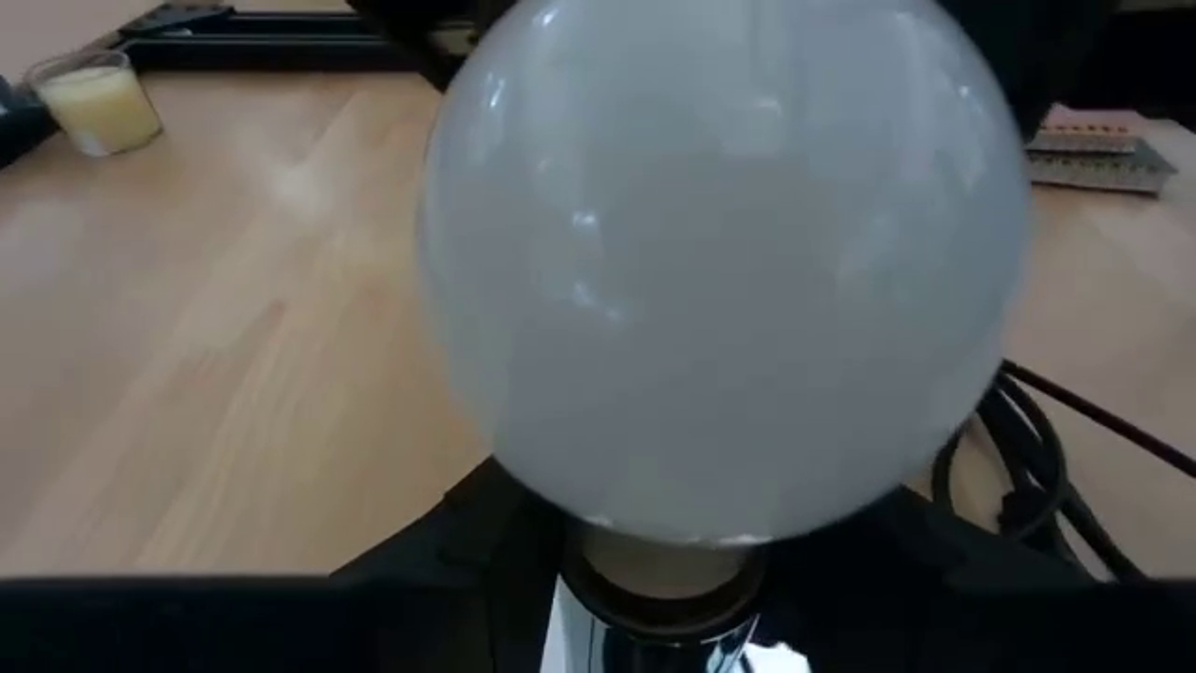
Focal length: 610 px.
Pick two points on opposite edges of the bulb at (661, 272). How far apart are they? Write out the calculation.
Real size: about 5.7 cm
Opposite edges: (423, 272), (1017, 272)
Size in pixels = 1017 - 423 = 594 px
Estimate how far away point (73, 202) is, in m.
0.312
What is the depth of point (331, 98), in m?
0.402
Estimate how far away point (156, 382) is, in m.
0.227
